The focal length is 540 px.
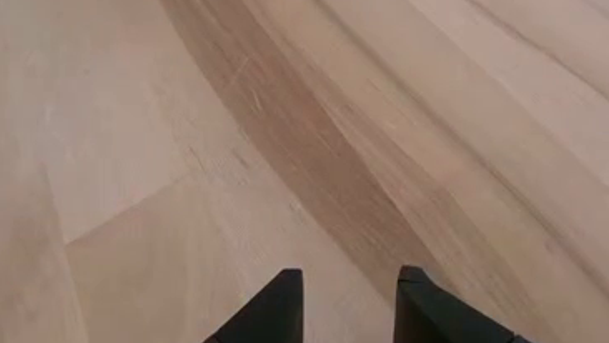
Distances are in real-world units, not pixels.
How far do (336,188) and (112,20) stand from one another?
0.447 ft

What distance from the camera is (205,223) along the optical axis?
0.160 metres

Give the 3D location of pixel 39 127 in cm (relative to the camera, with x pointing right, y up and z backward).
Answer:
(-10.1, 1.7, -20.5)

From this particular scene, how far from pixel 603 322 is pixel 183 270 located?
10.7cm

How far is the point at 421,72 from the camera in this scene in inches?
6.72

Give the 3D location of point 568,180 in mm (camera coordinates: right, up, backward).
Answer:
(67, -2, -139)

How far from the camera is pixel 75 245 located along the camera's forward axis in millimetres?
169

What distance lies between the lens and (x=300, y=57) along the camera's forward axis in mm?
188

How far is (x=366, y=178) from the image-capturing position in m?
0.154

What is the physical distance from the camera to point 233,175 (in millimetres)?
168

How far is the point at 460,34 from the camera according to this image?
0.575 ft

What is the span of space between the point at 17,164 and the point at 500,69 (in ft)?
0.557

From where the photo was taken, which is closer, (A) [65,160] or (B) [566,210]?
(B) [566,210]

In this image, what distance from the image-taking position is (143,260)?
159 mm

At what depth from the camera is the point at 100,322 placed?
151 mm

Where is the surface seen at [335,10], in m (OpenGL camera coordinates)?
(0.011, 0.057, -0.197)

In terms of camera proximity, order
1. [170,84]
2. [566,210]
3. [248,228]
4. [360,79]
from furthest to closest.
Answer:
[170,84] > [360,79] > [248,228] > [566,210]

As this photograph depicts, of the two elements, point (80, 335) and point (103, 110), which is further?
point (103, 110)

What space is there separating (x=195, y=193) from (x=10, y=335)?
0.225 feet

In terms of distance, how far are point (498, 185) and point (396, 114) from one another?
38 millimetres

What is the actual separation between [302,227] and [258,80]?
0.200 ft

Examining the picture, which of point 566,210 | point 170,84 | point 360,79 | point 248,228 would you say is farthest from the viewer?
point 170,84

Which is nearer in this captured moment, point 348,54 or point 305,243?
point 305,243
